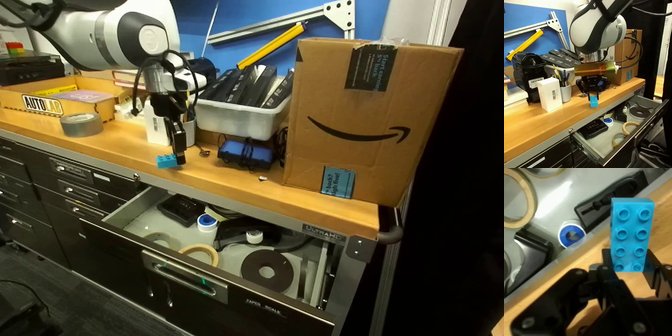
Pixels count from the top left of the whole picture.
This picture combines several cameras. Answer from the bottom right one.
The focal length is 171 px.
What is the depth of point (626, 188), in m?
0.260
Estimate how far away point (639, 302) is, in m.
0.093
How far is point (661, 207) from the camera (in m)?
0.163
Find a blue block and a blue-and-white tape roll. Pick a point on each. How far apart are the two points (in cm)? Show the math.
Blue block: pixel (631, 233), depth ≈ 14.5 cm
Blue-and-white tape roll: pixel (564, 236), depth ≈ 31.3 cm
Offset across the image ≈ 9.0 cm
Depth offset = 31.3 - 14.5 = 16.8 cm
Total distance = sqrt(offset across the image^2 + depth offset^2) = sqrt(9.0^2 + 16.8^2) = 19.1 cm
